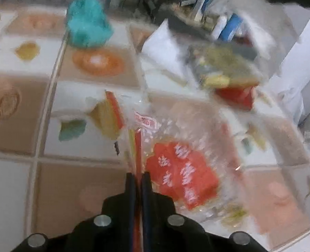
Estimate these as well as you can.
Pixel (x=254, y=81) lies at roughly 0.29m from the camera.
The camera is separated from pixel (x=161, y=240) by 0.07m.
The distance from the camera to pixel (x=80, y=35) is 0.23m.
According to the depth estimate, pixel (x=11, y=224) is 0.10m from the camera.
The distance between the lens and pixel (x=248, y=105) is 0.32m.
